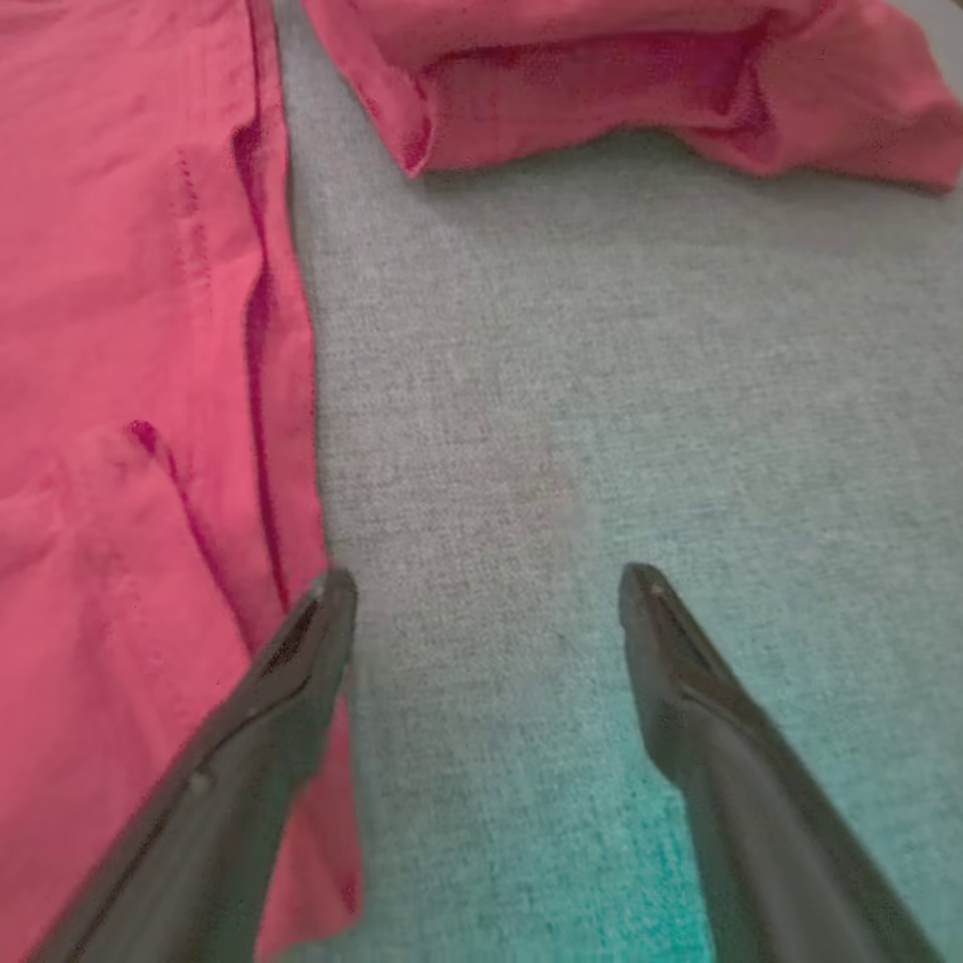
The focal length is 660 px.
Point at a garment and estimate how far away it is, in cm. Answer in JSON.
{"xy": [788, 82], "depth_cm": 14.0}
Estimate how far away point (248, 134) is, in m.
0.15
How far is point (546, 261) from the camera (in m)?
0.14
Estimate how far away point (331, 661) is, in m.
0.09
